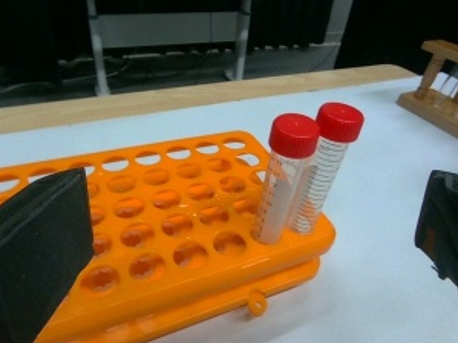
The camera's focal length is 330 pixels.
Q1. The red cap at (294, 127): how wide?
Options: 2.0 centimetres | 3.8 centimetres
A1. 2.0 centimetres

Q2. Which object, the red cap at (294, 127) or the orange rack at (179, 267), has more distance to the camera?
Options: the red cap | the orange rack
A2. the orange rack

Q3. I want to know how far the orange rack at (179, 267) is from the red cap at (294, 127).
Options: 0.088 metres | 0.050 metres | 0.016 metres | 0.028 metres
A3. 0.088 metres

